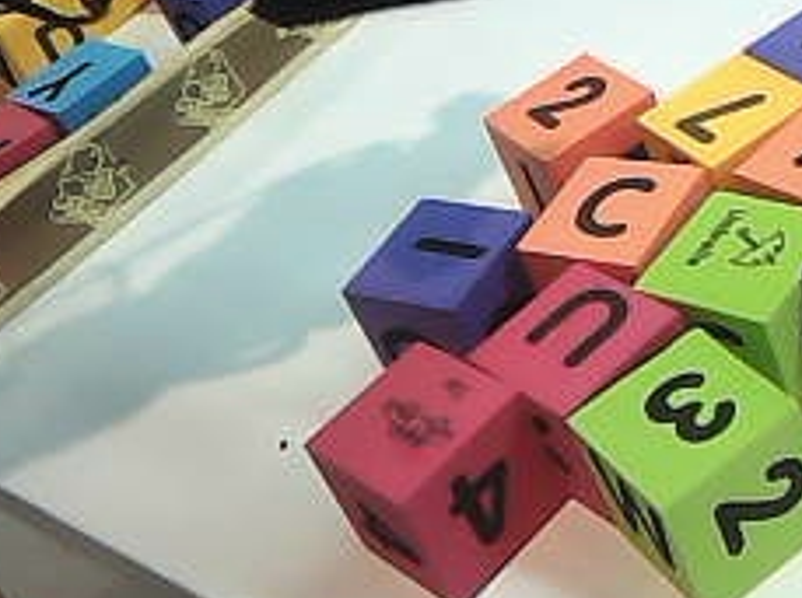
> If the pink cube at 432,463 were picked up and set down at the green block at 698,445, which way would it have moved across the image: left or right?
right
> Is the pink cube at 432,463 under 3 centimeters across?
no
